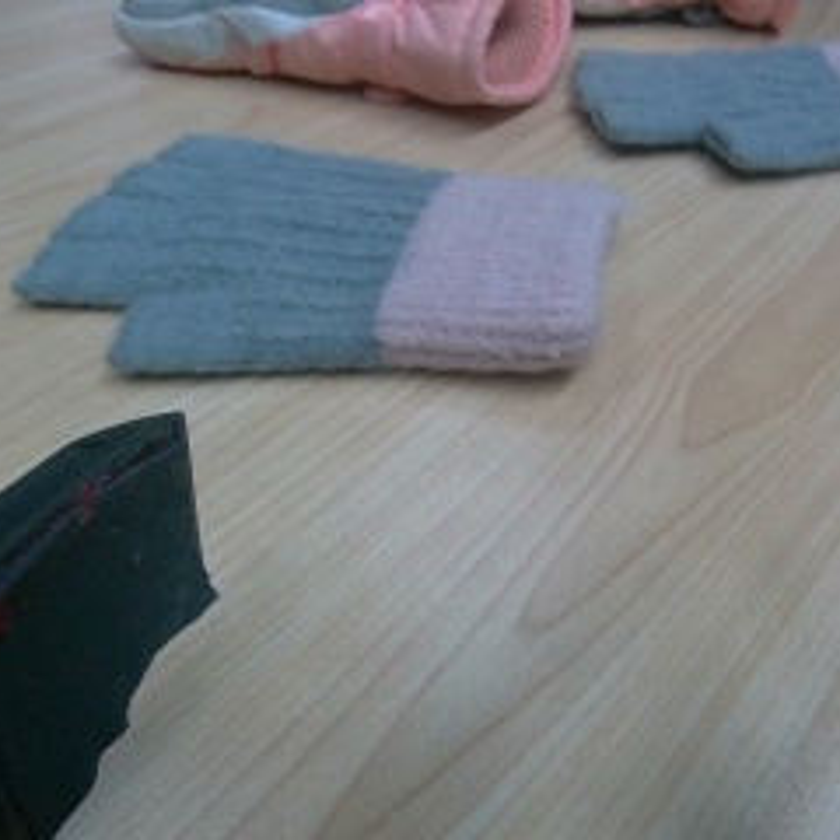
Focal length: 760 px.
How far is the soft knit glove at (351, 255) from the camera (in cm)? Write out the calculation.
Actual span: about 15.5 cm
Endpoints: (40, 255), (603, 255)
Apparent span = 603 - 40 = 563 px
Distance from the camera = focal length * actual span / apparent span = 760 * 15.5 / 563 = 20.9 cm
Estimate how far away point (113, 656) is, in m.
0.075
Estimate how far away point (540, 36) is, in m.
0.302
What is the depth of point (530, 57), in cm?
29.7
